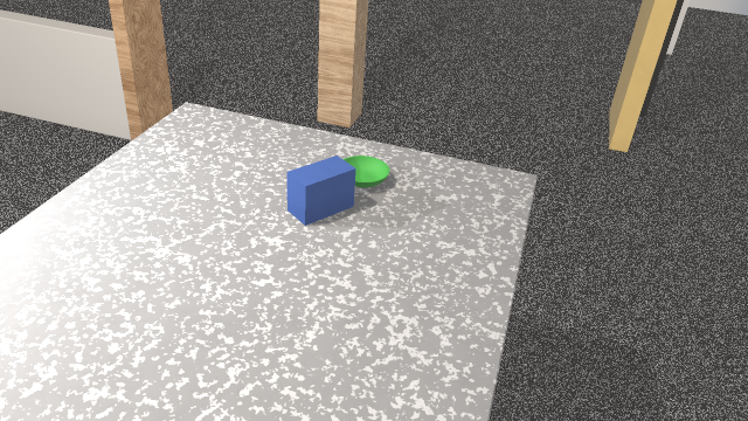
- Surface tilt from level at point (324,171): 0°
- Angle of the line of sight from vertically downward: 56°
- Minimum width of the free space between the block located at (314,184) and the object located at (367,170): 20 millimeters
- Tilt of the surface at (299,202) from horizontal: 90°
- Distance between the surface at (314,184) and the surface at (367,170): 209 millimeters
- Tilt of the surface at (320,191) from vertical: 0°
